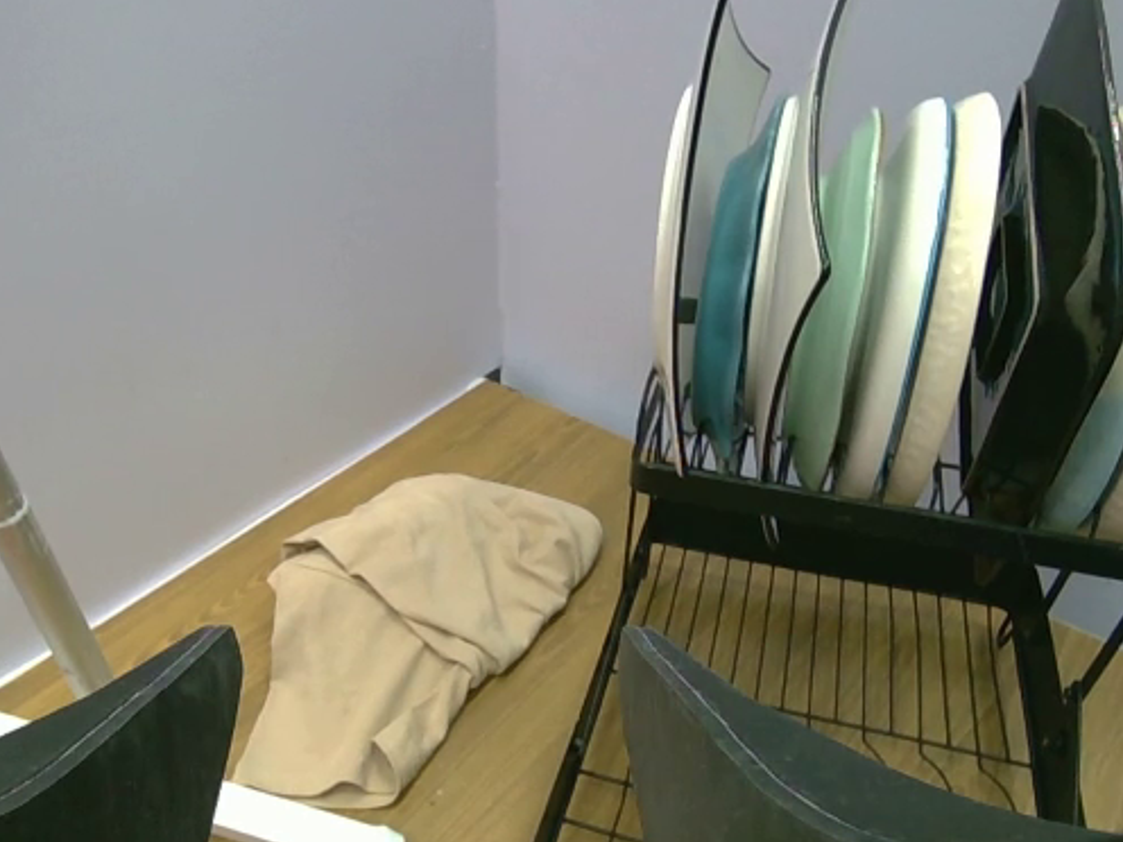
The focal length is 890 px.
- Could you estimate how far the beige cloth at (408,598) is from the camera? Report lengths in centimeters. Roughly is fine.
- 69 cm
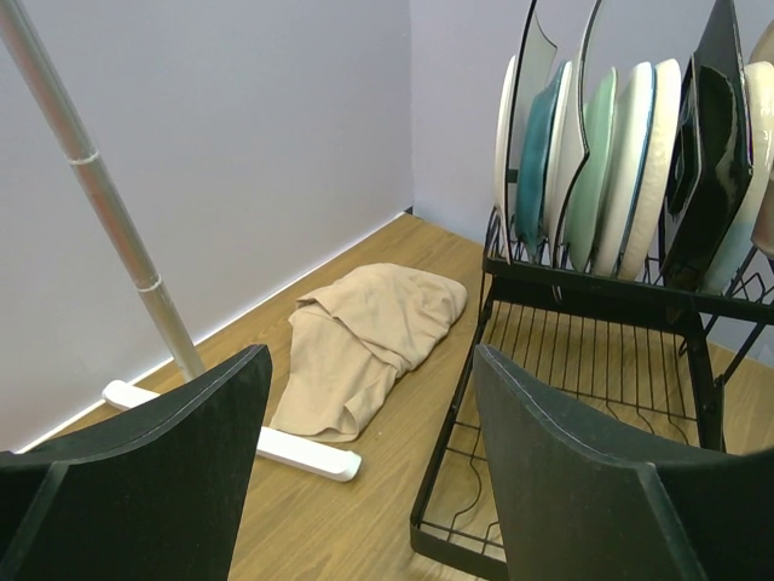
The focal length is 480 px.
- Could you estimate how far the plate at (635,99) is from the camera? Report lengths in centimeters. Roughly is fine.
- 37 cm
